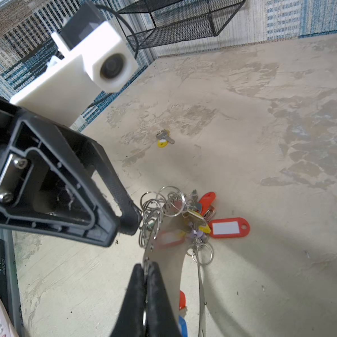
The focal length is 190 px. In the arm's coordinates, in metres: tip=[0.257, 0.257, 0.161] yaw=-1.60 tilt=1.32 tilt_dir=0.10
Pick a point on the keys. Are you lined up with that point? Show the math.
Keys: pixel (163, 140)
Spot straight below the gripper: (212, 328)
Gap right in the picture ≈ -0.023 m
Gap up in the picture ≈ 0.294 m
Picture right, in the arm's axes = (cos(yaw), sin(yaw)) = (cos(-1.60), sin(-1.60)) = (-0.029, -1.000)
Picture up, in the arm's axes = (-sin(yaw), cos(yaw)) = (1.000, -0.029)
Move = gap right × picture right + gap up × picture up = -0.023 × (-0.029, -1.000) + 0.294 × (1.000, -0.029) = (0.295, 0.014) m
Target = tip + move = (0.257, 0.257) + (0.295, 0.014) = (0.552, 0.271) m
Length of the move = √(0.295² + 0.014²) = 0.295 m
Lined up (within 0.02 m)? 0.295 ≥ 0.02, so no
